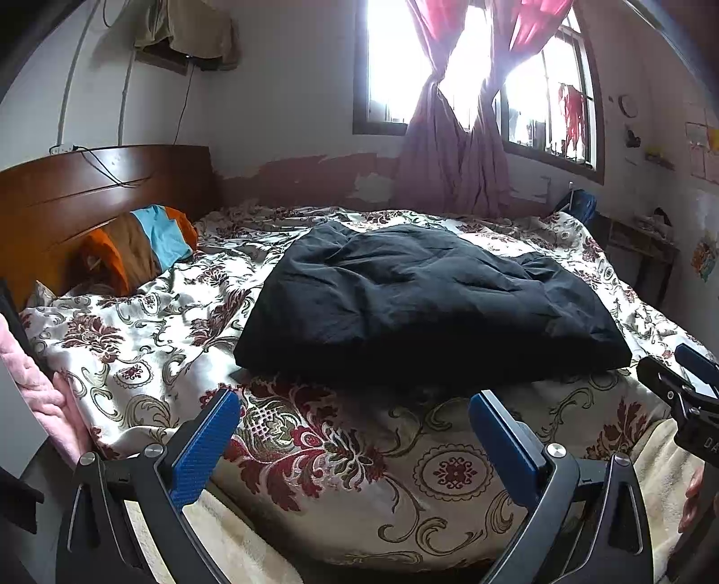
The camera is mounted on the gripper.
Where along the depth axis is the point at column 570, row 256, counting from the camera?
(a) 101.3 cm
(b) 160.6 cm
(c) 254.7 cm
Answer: (a)
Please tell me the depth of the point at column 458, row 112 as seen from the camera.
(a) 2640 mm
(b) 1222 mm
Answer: (b)
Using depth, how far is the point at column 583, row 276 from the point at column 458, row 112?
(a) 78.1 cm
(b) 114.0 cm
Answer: (b)
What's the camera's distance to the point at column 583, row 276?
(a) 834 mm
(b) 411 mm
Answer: (a)
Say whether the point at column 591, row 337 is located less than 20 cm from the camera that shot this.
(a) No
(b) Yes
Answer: (a)
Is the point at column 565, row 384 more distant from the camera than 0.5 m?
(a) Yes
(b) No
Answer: (b)
